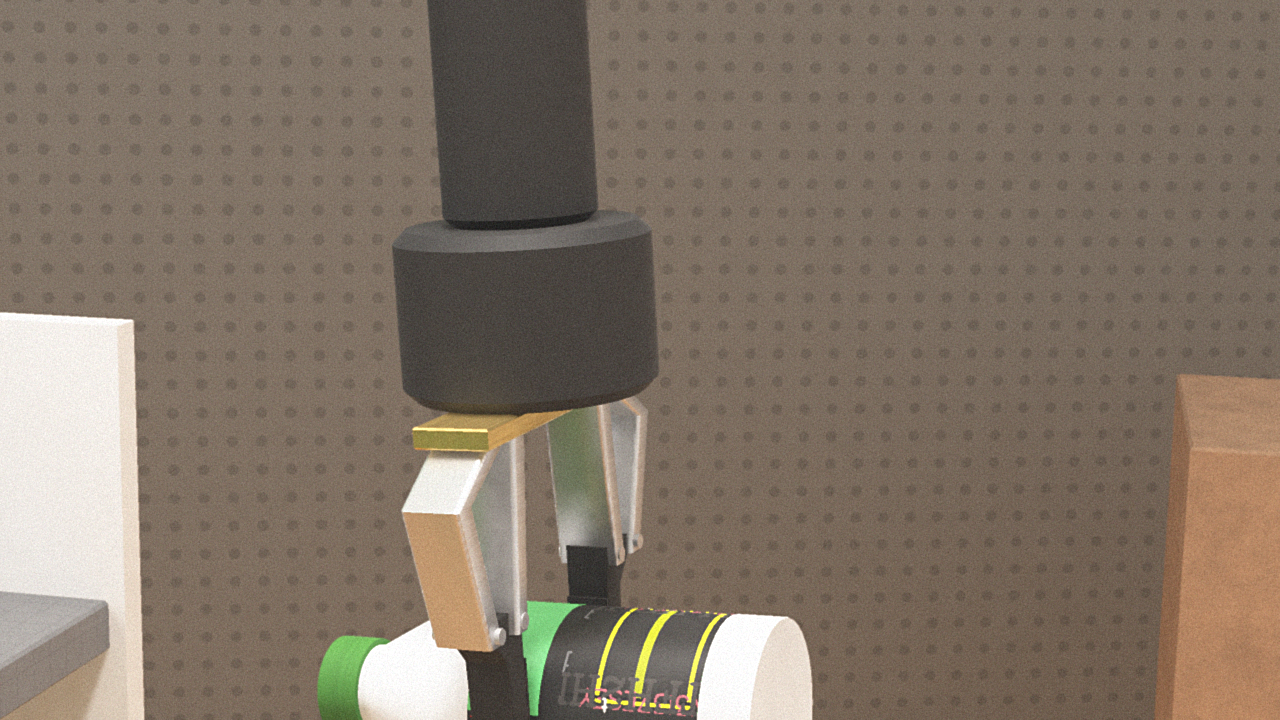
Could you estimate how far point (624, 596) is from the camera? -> Around 3.23 metres.
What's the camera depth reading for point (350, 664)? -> 0.62 metres.
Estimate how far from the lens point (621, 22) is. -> It's 3.07 metres away.
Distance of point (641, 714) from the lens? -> That's 0.57 metres.
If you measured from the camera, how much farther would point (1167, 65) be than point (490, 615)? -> 2.62 metres behind.
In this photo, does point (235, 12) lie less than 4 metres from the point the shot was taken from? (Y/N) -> Y
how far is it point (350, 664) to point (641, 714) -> Looks like 0.10 metres.
